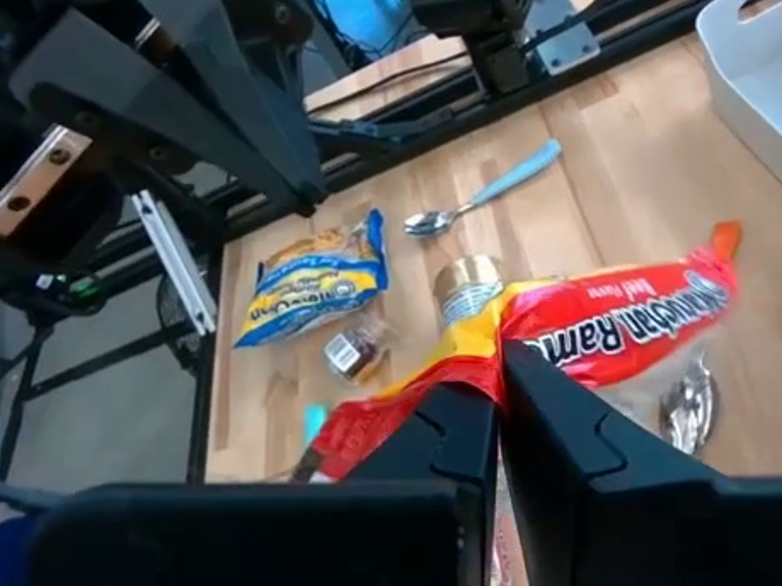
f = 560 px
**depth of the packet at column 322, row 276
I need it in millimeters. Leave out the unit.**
487

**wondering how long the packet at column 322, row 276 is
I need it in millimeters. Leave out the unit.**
129

